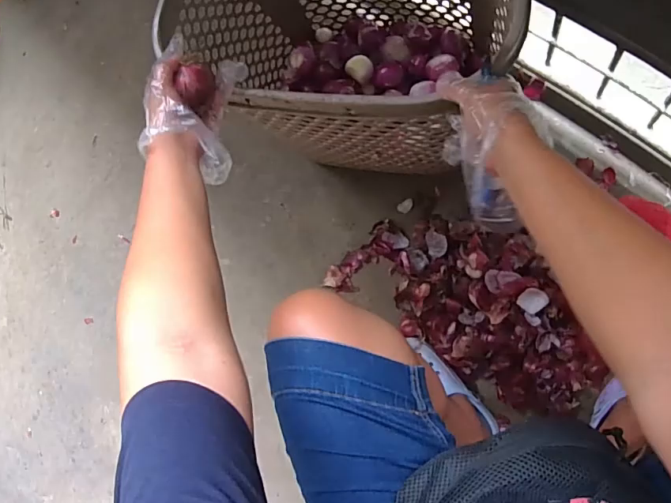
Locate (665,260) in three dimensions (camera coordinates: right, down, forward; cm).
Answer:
(18.6, 0.9, 23.1)

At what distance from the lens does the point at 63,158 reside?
1.084m

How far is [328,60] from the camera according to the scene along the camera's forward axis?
77.0cm

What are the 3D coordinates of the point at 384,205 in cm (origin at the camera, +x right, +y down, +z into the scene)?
(8.5, -7.9, 83.4)

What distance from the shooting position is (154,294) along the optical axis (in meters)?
0.303

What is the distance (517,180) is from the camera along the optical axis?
0.335 meters

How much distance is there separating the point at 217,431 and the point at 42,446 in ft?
3.859

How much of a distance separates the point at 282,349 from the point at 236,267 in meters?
0.470

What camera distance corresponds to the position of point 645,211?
0.547 metres

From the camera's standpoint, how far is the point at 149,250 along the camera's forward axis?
1.086 feet

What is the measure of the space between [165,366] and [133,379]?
0.026m

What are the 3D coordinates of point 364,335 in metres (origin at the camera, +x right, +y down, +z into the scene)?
(0.025, 0.078, 0.446)

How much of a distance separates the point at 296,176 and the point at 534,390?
22.18 inches

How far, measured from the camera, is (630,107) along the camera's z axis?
662 mm

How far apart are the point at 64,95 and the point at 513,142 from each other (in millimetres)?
1221

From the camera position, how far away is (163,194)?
37.1 cm

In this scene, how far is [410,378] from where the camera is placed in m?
0.447
